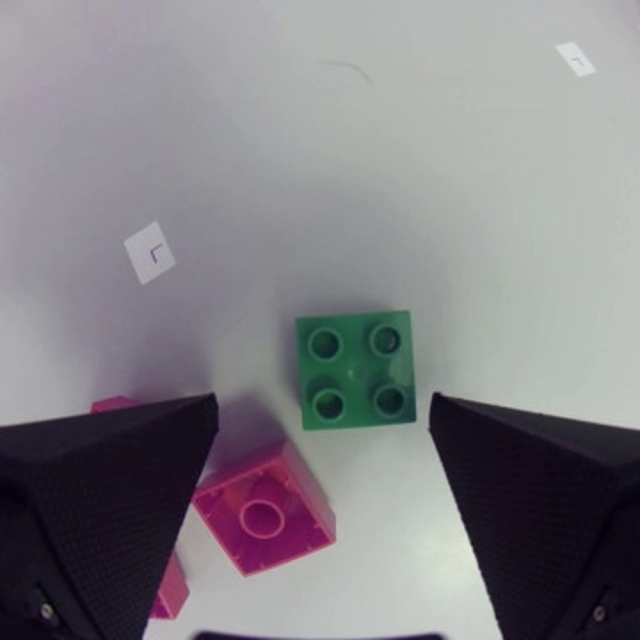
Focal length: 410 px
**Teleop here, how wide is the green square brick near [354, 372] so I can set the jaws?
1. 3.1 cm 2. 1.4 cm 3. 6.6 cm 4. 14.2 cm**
1. 3.1 cm

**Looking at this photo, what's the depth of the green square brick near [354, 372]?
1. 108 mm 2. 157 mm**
1. 108 mm

